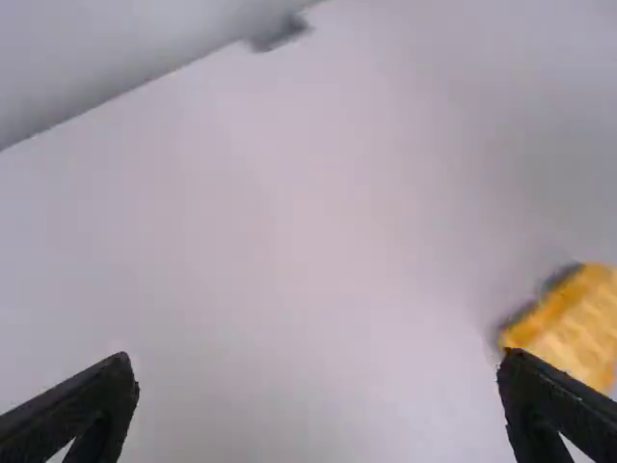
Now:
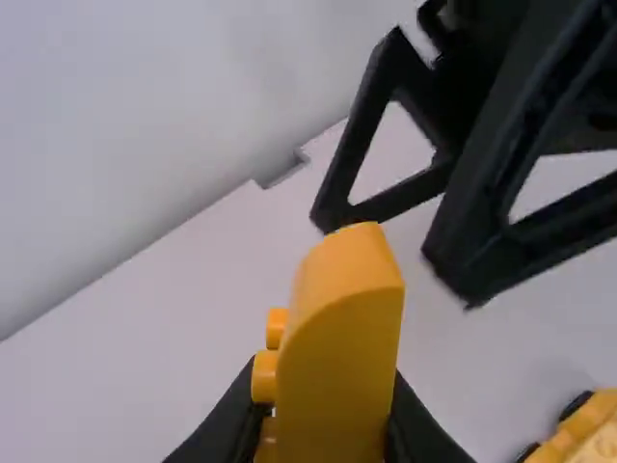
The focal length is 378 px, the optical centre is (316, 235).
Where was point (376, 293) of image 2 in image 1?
moved
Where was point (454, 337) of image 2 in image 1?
[447, 215]
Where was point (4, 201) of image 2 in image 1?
out of view
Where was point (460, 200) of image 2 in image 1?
moved
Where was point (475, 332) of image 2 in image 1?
[467, 212]
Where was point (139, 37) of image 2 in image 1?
out of view
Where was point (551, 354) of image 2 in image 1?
[532, 234]
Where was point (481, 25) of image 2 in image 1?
out of view
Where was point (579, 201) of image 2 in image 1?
moved
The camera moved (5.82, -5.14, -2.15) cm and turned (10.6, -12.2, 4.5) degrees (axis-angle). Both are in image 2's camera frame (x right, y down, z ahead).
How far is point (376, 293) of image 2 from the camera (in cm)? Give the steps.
Same point in image 1: it moved, so can't triangulate
Depth ≈ 5.7 cm
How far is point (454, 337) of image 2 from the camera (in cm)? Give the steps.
Same point in image 1: (447, 215)
Lens distortion: small
Without the rotation = (447, 215) rotated by (-10.6, 12.2, -4.5) degrees = (548, 272)
Parallax in x = 548 − 454 = 94 px
Pixels from centre = 548 − 316 = 232 px
Depth = (focal length × move right − pixels from centre × move ahead) ÷ parallax = (378 × 5.82 − 232 × (-2.15)) ÷ 94 = (2199.96 − (-498.8)) ÷ 94 = 2698.76 ÷ 94 = 28.7 cm
